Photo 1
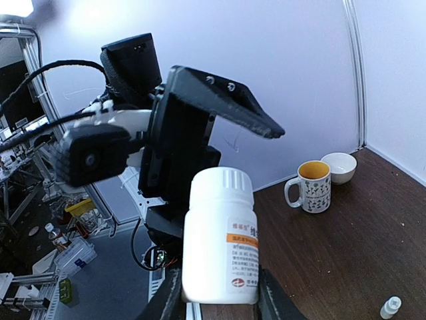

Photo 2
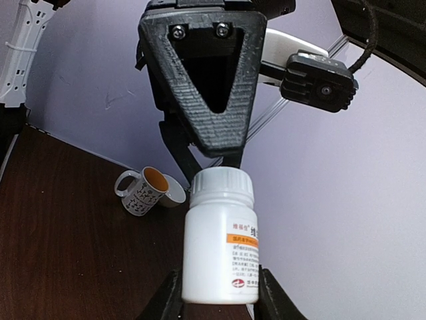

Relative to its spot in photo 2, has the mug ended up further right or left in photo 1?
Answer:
right
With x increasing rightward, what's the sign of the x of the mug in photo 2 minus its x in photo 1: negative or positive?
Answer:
negative
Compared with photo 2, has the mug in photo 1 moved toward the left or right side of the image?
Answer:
right
